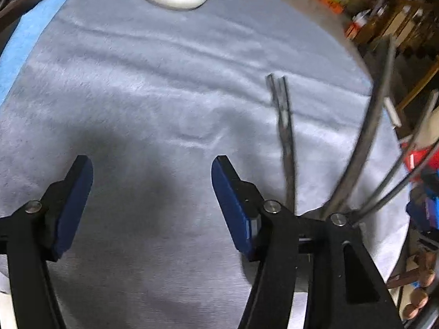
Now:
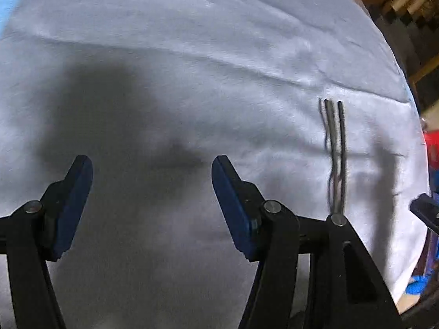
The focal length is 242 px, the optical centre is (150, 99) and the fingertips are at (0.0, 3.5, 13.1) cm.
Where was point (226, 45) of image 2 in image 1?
[194, 39]
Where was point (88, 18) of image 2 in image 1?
[105, 20]
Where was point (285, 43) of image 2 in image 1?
[239, 42]
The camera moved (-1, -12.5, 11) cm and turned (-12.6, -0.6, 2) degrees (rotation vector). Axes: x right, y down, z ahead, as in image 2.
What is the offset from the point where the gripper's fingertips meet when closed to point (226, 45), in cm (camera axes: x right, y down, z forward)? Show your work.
Match in image 1: (194, 39)
Lens distortion: small
With the camera's turn undone = (194, 39) rotated by (12.6, 0.6, -2) degrees = (197, -24)
Disparity in y = -24 - 45 = -69 px
Pixels from centre = -24 - 99 = -123 px
Depth = (focal length · move down - pixels from centre · move ahead) / disparity = (242 · (-12.5) - (-123) · 11) / (-69) = (-3025 - (-1353)) / (-69) = -1672 / (-69) = 24.2 cm
Right of the camera ≈ 8.1 cm
Down from the camera ≈ -5.7 cm
Offset = (right, down, depth) - fingertips = (8.1, -5.7, 24.2) - (0.0, 3.5, 13.1) = (8.1, -9.2, 11.1) cm
Between the fingers? no
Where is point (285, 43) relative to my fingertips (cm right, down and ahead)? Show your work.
Match in image 1: (239, 42)
Lens distortion: significant, but it mostly cancels in the depth
With the camera's turn undone = (239, 42) rotated by (12.6, 0.6, -2) degrees = (246, -22)
Disparity in y = -22 - 43 = -65 px
Pixels from centre = -22 - 99 = -121 px
Depth = (focal length · move down - pixels from centre · move ahead) / disparity = (242 · (-12.5) - (-121) · 11) / (-65) = (-3025 - (-1331)) / (-65) = -1694 / (-65) = 26.1 cm
Right of the camera ≈ 16.8 cm
Down from the camera ≈ -6.9 cm
Offset = (right, down, depth) - fingertips = (16.8, -6.9, 26.1) - (0.0, 3.5, 13.1) = (16.8, -10.4, 13.0) cm
Between the fingers? no
